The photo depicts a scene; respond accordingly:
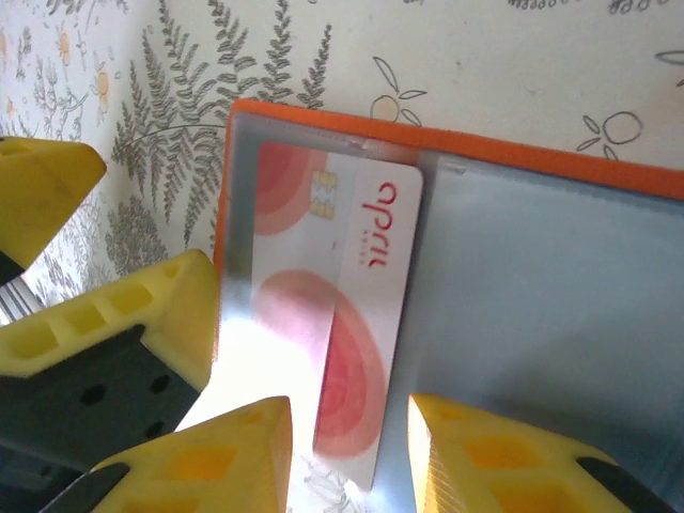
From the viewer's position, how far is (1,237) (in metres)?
0.178

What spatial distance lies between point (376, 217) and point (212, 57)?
9.4 cm

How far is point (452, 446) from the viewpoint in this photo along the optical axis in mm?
68

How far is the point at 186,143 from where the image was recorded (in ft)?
0.553

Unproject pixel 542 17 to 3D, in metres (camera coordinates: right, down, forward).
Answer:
(0.038, -0.046, 0.079)

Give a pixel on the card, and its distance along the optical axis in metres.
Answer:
(347, 258), 0.115 metres

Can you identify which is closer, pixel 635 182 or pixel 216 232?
pixel 635 182

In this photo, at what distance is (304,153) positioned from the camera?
12.0 cm

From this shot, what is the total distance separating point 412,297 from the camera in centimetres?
10.4

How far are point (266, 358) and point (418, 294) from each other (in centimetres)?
7.1

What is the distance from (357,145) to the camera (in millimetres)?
108

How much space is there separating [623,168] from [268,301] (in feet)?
0.352

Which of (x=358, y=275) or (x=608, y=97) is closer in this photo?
(x=608, y=97)

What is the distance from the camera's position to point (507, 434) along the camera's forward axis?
2.82 inches

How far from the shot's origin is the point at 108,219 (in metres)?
0.235

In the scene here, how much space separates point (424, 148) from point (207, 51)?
100 mm

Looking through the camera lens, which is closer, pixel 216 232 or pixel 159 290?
pixel 159 290

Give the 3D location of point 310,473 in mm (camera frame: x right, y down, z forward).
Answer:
(-12, 77, 146)
